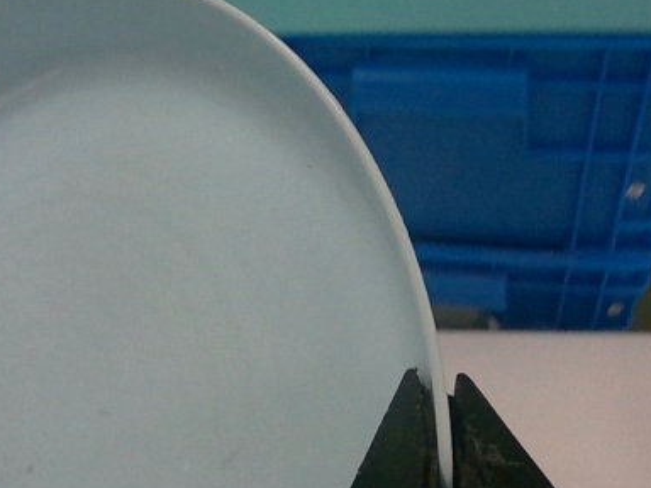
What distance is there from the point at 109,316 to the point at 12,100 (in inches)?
2.21

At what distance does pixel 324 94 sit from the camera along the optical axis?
0.099 m

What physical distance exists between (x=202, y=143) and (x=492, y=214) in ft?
1.192

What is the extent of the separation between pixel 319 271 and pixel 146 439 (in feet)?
0.150

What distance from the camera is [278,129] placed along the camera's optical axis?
123 millimetres

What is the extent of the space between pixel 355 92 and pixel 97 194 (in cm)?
28.8

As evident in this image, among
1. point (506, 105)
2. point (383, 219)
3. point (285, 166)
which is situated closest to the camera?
point (383, 219)

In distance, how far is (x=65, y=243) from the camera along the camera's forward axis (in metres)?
0.145

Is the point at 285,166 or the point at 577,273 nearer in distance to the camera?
the point at 285,166

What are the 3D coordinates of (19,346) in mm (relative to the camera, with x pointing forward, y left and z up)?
(146, 63, -21)

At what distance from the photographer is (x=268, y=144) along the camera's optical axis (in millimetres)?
124

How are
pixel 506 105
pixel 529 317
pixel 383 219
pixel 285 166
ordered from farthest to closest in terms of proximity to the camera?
pixel 529 317 → pixel 506 105 → pixel 285 166 → pixel 383 219

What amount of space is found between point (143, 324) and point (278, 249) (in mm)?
32

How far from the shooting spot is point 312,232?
0.118 m

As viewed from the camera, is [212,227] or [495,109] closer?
[212,227]

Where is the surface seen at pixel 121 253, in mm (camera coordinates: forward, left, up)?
(138, 40, -2)

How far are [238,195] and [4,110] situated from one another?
0.066 m

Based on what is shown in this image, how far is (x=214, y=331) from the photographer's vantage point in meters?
0.125

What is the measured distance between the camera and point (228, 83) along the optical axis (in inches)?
5.07

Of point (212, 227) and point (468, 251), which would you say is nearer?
point (212, 227)

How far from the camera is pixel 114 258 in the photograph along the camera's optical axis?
5.46 inches

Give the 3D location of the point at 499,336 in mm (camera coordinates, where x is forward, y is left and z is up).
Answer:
(482, -125, -67)

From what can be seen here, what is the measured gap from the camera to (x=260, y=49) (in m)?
0.113
